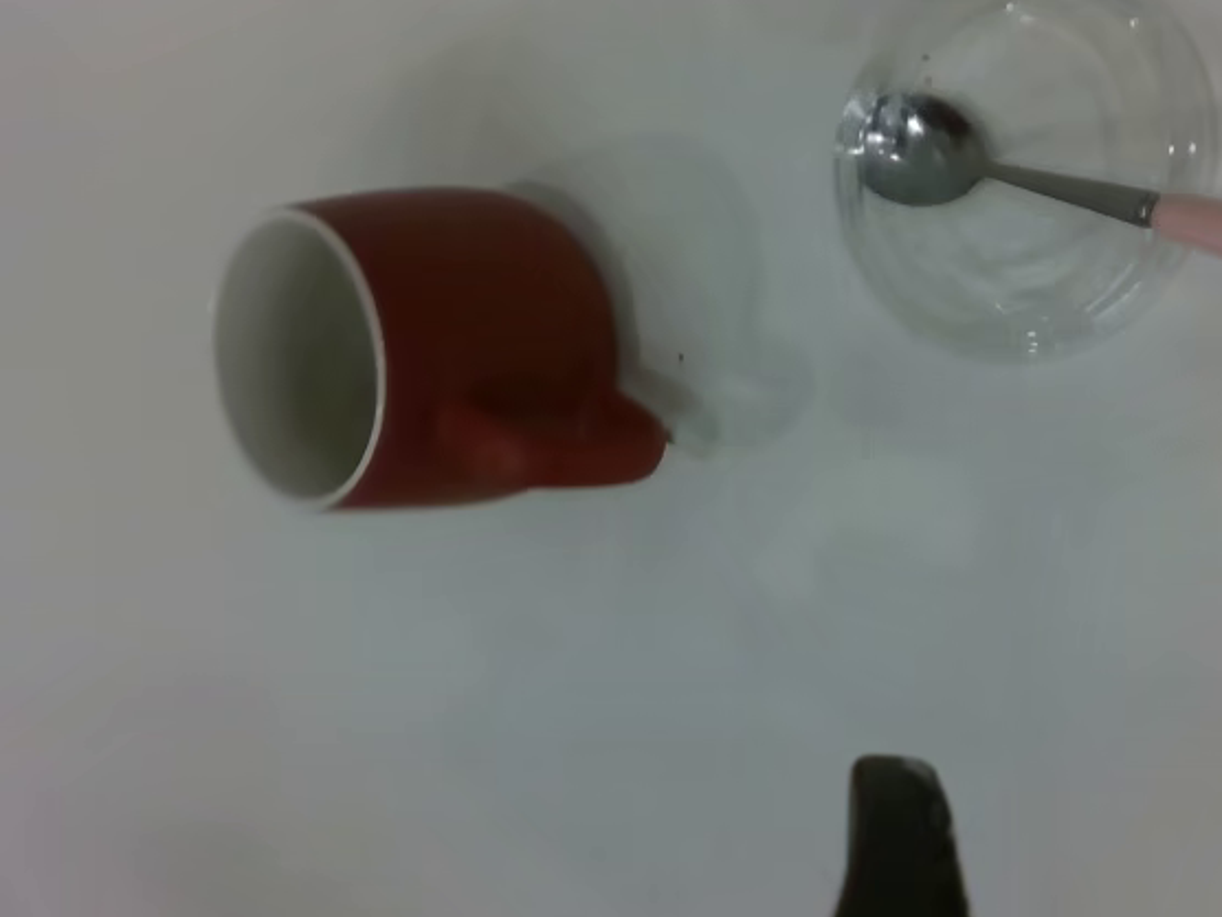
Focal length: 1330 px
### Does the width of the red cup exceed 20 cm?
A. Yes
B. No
B

